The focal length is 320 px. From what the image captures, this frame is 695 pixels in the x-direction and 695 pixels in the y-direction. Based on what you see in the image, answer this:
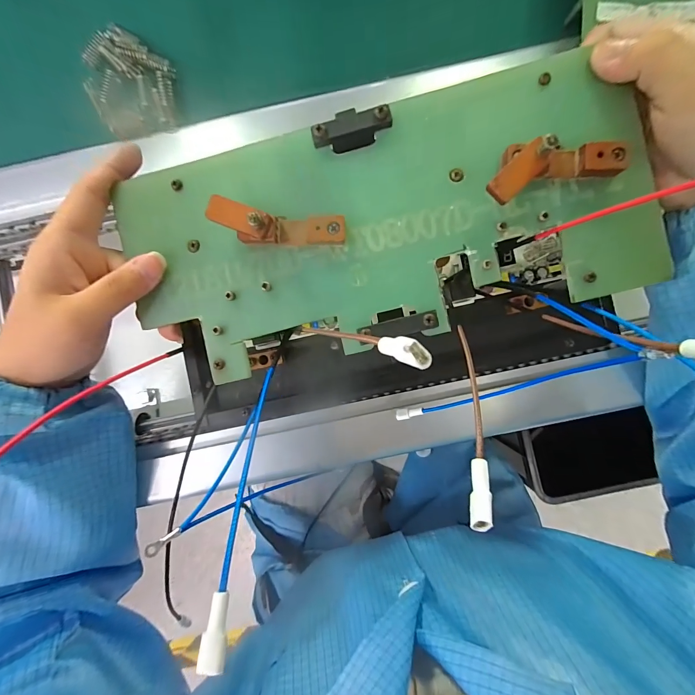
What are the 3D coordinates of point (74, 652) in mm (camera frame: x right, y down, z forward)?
(-185, 207, 218)

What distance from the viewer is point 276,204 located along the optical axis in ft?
0.617

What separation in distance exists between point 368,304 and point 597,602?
0.812 ft

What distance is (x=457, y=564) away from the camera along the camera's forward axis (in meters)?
0.272

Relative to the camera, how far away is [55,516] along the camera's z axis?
0.203 meters

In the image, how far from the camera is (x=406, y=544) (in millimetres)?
296

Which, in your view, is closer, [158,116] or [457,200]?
[457,200]

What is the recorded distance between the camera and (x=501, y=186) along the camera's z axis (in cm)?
16.3

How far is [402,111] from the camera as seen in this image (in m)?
0.181

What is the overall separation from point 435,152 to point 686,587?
27.9cm

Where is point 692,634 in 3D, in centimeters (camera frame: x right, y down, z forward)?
(17.6, 14.7, 16.5)

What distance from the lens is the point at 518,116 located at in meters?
0.177

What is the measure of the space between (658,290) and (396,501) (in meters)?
0.326

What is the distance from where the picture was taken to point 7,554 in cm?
19.6

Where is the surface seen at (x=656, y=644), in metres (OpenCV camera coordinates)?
(0.172, 0.165, 0.179)

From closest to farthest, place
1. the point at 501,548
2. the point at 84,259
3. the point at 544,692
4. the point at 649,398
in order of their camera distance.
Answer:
the point at 544,692, the point at 84,259, the point at 649,398, the point at 501,548

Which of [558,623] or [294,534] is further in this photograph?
[294,534]

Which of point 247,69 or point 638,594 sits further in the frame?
point 247,69

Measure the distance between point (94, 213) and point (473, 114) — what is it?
0.735 ft

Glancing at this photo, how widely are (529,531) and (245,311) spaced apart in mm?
300

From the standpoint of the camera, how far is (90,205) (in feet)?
0.606

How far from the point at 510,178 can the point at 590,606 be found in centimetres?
27.2

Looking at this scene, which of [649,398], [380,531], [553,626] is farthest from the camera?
[380,531]
